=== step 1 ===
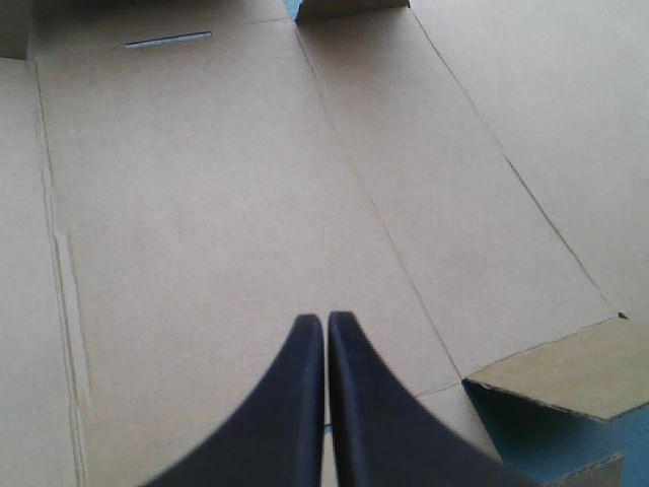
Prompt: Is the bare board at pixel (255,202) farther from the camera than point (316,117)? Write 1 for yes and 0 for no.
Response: 0

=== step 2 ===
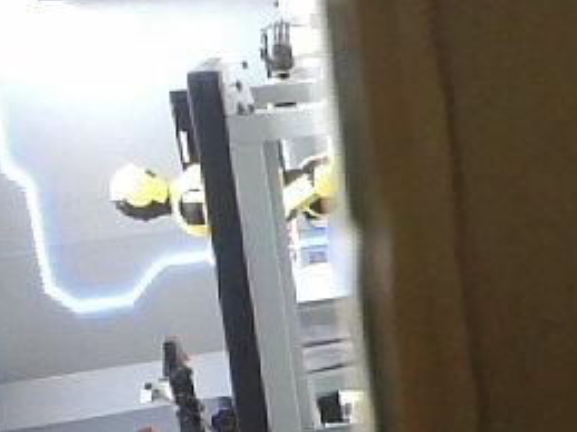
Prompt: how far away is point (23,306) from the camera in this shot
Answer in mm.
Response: 6336 mm

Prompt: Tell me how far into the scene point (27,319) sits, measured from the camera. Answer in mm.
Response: 6350 mm

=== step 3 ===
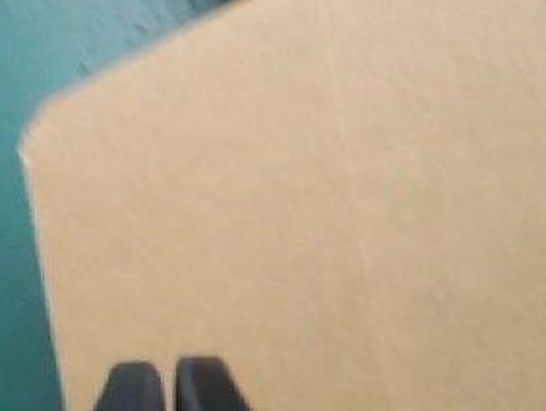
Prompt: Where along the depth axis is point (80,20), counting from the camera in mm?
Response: 375 mm

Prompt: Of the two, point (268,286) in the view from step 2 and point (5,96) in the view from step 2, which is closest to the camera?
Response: point (268,286) in the view from step 2

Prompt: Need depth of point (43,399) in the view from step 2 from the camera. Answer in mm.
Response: 6298 mm

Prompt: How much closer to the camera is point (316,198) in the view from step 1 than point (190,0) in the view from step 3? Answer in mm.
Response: 68 mm

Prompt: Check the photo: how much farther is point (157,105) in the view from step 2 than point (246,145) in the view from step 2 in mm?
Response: 3997 mm

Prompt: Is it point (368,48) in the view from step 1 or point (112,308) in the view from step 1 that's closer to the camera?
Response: point (112,308) in the view from step 1

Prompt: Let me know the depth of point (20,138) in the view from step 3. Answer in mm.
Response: 353 mm

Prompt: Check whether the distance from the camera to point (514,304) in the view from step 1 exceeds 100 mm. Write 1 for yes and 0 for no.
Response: 1

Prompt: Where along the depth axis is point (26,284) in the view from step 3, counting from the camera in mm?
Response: 341 mm

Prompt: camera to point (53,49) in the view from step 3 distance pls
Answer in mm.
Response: 370 mm

